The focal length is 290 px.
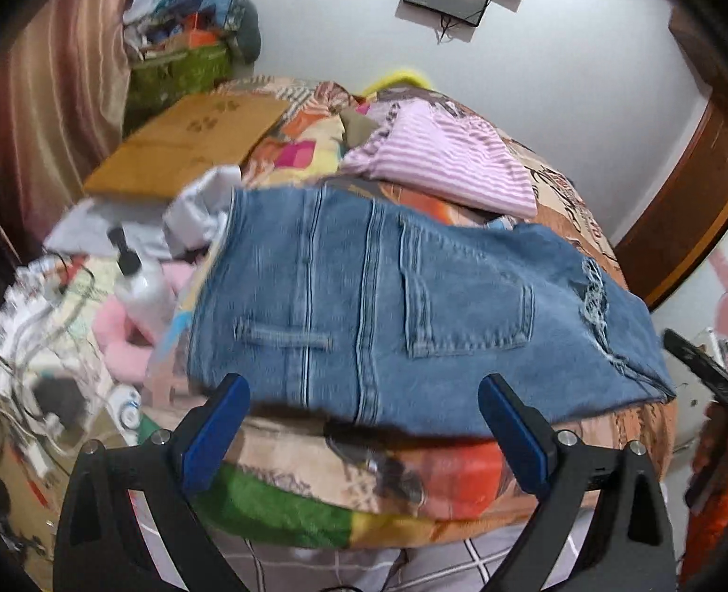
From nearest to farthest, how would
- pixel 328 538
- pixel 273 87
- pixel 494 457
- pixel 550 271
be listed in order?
pixel 328 538 → pixel 494 457 → pixel 550 271 → pixel 273 87

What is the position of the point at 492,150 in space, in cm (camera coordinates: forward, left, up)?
(43.1, -22.8, 25.9)

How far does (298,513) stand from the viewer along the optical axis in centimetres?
12.3

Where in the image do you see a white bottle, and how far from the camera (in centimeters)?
(142, 285), 24.8 centimeters

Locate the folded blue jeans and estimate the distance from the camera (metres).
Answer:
[409, 313], 0.199 metres

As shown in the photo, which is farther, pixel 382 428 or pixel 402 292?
pixel 402 292

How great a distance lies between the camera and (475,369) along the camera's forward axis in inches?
7.49

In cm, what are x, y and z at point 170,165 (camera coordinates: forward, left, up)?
(39.9, 35.1, 23.7)

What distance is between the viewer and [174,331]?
167mm

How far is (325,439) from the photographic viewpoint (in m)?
0.156

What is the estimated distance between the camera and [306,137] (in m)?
0.516

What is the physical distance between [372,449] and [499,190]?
0.391 metres

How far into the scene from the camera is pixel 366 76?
1.256 metres

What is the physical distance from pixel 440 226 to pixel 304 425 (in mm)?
211

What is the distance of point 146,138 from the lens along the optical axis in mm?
433

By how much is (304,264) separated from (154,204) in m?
0.387

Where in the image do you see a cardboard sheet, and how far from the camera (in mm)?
[184,139], 453 mm

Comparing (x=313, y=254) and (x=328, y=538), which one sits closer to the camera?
(x=328, y=538)

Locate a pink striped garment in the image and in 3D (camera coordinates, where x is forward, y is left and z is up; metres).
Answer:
[447, 152], at (0.383, -0.126, 0.214)

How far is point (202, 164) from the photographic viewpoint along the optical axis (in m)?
0.417

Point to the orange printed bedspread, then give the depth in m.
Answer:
[409,468], 0.156 m

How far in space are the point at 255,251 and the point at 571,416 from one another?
26.0cm
